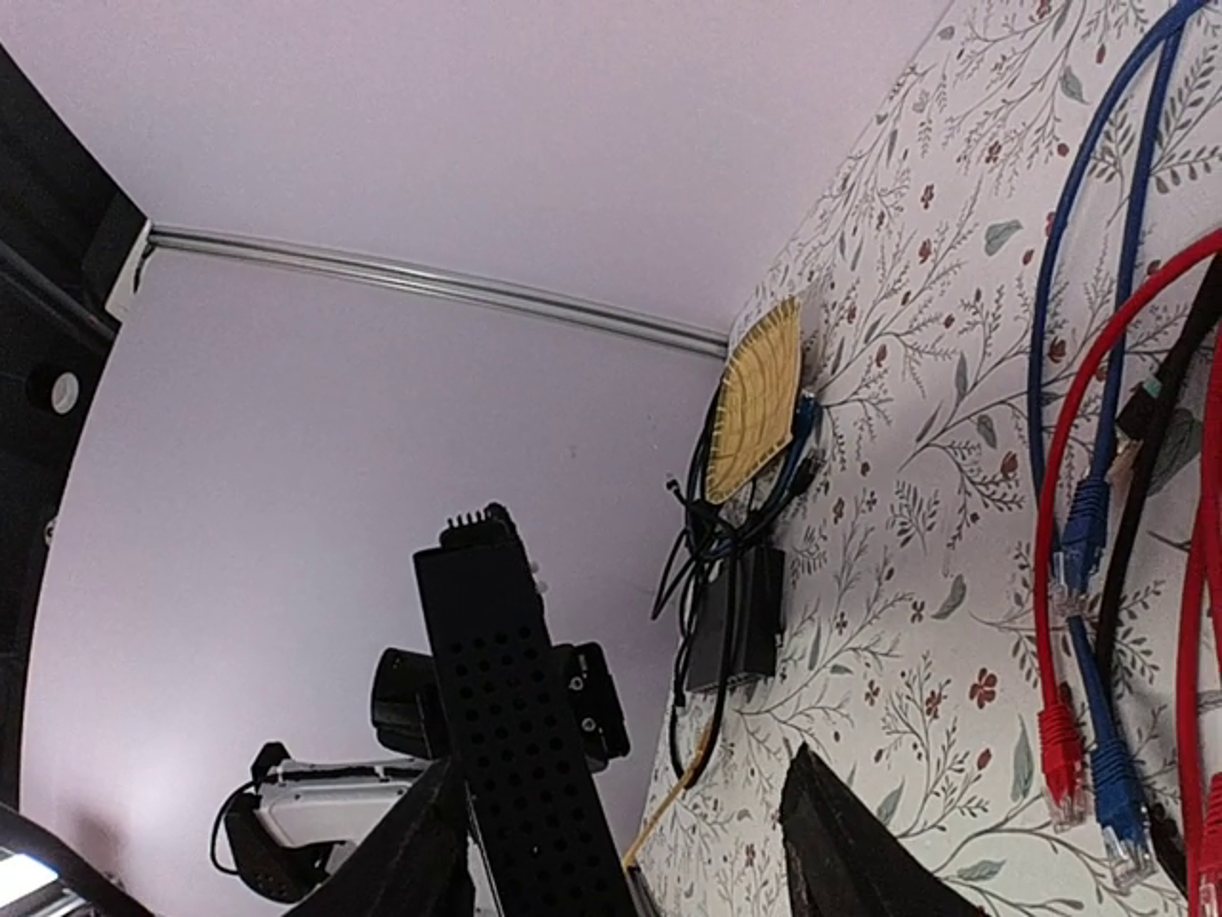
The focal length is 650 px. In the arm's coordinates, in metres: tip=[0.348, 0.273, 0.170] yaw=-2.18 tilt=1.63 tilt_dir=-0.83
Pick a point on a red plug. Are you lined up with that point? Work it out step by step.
Red plug: at (1062, 759)
Going straight down, the gripper lands: right of the picture
Error right in the picture ≈ -0.023 m
Error up in the picture ≈ 0.055 m
Picture right, in the arm's axes = (cos(yaw), sin(yaw)) = (cos(-2.18), sin(-2.18)) = (-0.572, -0.820)
Picture up, in the arm's axes = (-sin(yaw), cos(yaw)) = (0.820, -0.572)
Move = error right * picture right + error up * picture up = -0.023 * (-0.572, -0.820) + 0.055 * (0.820, -0.572) = (0.058, -0.013) m
New position = tip + move = (0.348, 0.273) + (0.058, -0.013) = (0.406, 0.260) m
Distance to move = sqrt(0.058^2 + (-0.013)^2) = 0.059 m
Lined up (within 0.02 m)? 0.059 >= 0.02, so no
